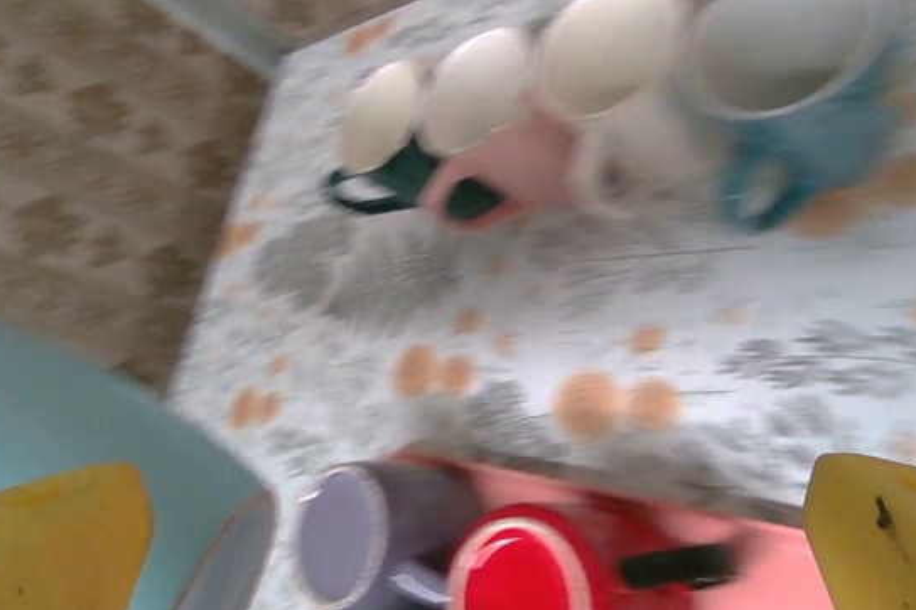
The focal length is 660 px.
### Want the pink tray at (776, 604) farther from the image centre? Push it from which side, right or left?
A) right B) left
B)

### Sharing only one half of the picture, left or right, which half would mostly show the pink tray at (776, 604)?
A) left B) right
B)

